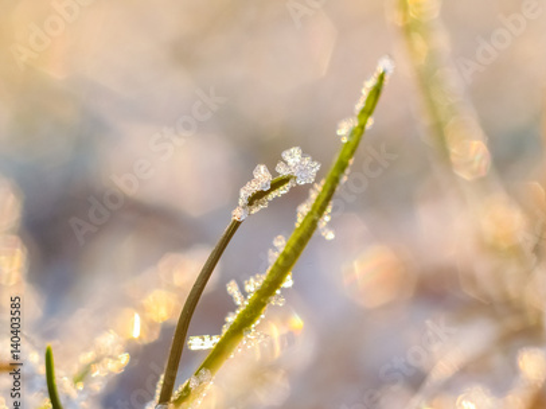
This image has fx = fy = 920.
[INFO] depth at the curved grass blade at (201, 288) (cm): 6
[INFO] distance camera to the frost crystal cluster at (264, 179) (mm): 65
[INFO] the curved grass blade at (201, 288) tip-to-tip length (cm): 2
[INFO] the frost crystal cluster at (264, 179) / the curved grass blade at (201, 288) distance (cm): 1
